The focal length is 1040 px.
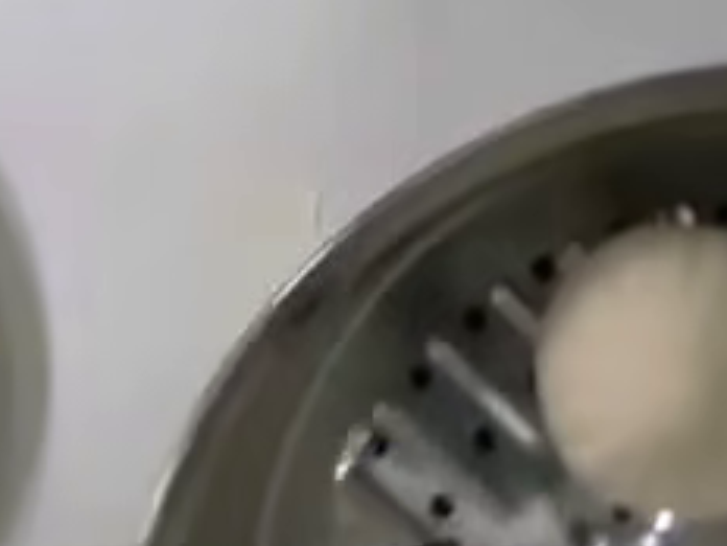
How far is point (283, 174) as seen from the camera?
1.496ft

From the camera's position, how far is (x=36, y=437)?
487 mm

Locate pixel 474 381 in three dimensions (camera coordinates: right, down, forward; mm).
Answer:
(31, 30, 287)

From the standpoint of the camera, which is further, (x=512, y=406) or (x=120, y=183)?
(x=120, y=183)

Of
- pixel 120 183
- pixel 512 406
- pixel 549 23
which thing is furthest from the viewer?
pixel 120 183

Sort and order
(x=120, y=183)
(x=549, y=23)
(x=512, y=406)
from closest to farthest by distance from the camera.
1. (x=512, y=406)
2. (x=549, y=23)
3. (x=120, y=183)

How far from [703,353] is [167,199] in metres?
0.289

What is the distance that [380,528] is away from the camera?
29.6 centimetres

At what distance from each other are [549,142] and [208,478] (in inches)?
4.11

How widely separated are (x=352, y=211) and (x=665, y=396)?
0.777 feet

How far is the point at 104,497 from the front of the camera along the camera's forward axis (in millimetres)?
481

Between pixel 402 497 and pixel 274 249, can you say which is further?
pixel 274 249

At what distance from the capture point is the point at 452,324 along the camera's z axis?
0.287 m

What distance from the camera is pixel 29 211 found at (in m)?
0.482

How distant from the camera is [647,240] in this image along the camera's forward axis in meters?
0.251

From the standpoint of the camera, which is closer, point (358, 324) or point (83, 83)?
point (358, 324)

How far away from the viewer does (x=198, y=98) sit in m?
0.463

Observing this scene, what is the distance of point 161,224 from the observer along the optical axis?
0.469m

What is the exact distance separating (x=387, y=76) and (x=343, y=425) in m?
0.194

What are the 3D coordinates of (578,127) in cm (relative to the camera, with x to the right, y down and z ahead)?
(4.3, -3.0, 20.9)

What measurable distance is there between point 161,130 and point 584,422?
0.906ft

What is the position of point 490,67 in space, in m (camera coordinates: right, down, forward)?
(0.053, -0.085, 0.434)
